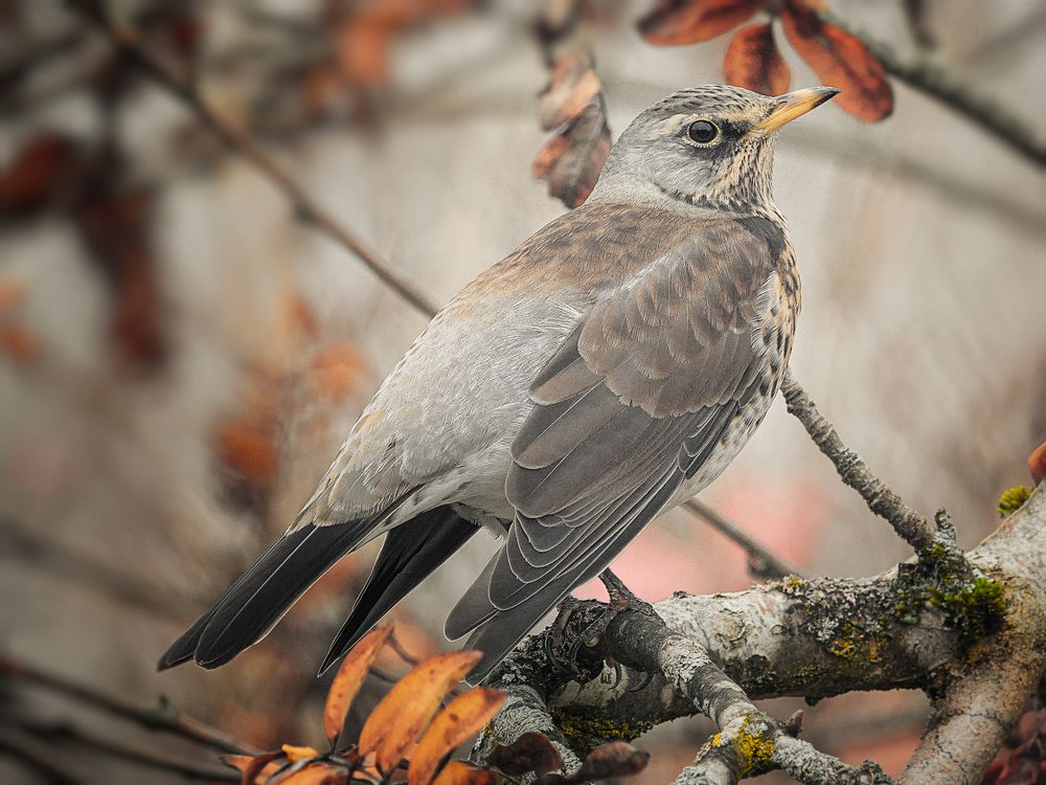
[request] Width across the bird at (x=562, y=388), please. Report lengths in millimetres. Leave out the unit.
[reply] 80
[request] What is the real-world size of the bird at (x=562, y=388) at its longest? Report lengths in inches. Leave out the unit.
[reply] 9.3
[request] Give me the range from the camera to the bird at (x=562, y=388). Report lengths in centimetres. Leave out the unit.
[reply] 39.8
